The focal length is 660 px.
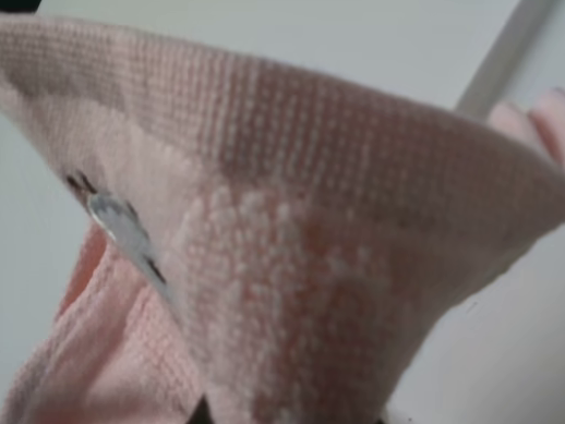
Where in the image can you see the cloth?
[279, 283]

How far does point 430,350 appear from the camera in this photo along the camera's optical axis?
0.280 meters

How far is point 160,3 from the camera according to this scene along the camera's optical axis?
44.4cm

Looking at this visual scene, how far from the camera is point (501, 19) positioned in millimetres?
290

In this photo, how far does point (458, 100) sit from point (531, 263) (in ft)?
0.258

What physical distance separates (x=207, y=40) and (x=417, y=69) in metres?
0.148

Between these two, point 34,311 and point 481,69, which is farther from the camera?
point 34,311

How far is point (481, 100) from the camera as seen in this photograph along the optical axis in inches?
11.43

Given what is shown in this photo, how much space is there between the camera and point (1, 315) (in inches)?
18.96

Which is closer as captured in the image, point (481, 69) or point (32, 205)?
point (481, 69)

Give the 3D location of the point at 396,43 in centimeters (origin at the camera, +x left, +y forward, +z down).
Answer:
(-5.5, 32.3, -8.1)

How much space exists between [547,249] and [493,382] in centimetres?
5.5

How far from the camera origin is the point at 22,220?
1.598 ft

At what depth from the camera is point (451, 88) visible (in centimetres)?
30.0

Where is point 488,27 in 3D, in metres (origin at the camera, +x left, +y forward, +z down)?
(-0.089, 0.294, -0.080)

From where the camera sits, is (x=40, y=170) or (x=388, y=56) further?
(x=40, y=170)

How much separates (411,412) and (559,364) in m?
0.063

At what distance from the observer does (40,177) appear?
1.595ft
